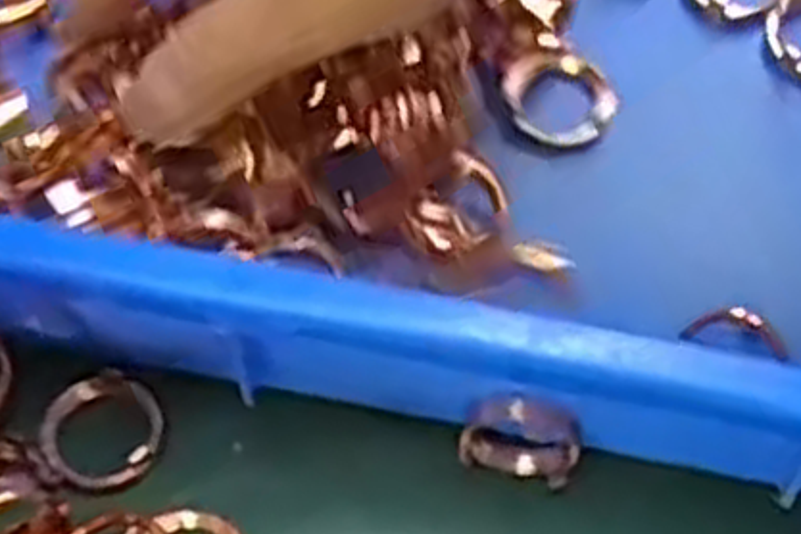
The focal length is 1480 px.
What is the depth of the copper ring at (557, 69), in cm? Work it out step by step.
Edges: (499, 101), (619, 101)
Physical size ≈ 3.1 cm
Apparent size = 619 - 499 = 120 px
Distance = focal length * physical size / apparent size = 1480 * 3.1 / 120 = 38.2 cm
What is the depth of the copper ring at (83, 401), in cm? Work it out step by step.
Edges: (37, 432), (165, 432)
Physical size ≈ 3.0 cm
Apparent size = 165 - 37 = 128 px
Distance = focal length * physical size / apparent size = 1480 * 3.0 / 128 = 34.7 cm
